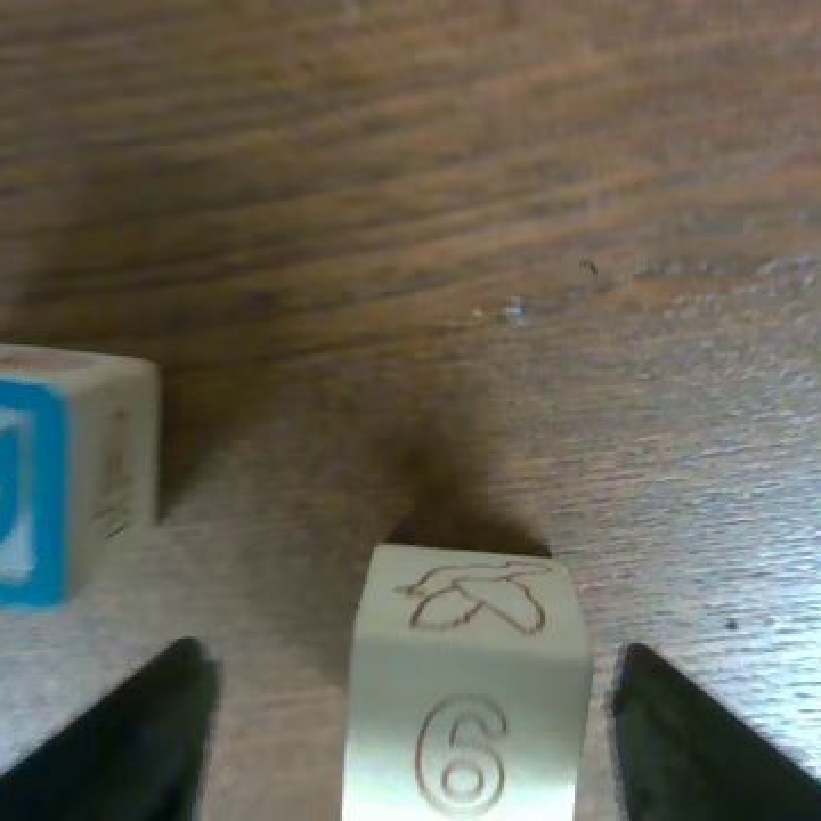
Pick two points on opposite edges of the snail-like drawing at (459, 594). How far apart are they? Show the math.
Physical size ≈ 1.8 cm
Edge pixels: (397, 592), (534, 598)
Size in pixels = √((534 − 397)² + (598 − 592)²) = 137 px
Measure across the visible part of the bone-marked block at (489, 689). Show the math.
Physical size ≈ 2.8 cm
Edge pixels: (350, 681), (589, 696)
Size in pixels = √((589 − 350)² + (696 − 681)²) = 239 px
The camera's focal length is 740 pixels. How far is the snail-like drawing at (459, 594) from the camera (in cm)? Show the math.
Depth = focal length × physical size / size in pixels = 740 × 1.8 / 137 = 9.7 cm
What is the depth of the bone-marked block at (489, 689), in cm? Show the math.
Depth = focal length × physical size / size in pixels = 740 × 2.8 / 239 = 8.7 cm
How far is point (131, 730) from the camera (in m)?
0.07
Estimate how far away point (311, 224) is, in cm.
11.4
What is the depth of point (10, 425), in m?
0.09
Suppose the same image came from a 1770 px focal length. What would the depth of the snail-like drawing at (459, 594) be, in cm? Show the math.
Depth = focal length × physical size / size in pixels = 1770 × 1.8 / 137 = 23.3 cm
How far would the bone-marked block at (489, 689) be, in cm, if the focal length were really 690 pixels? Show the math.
Depth = focal length × physical size / size in pixels = 690 × 2.8 / 239 = 8.1 cm
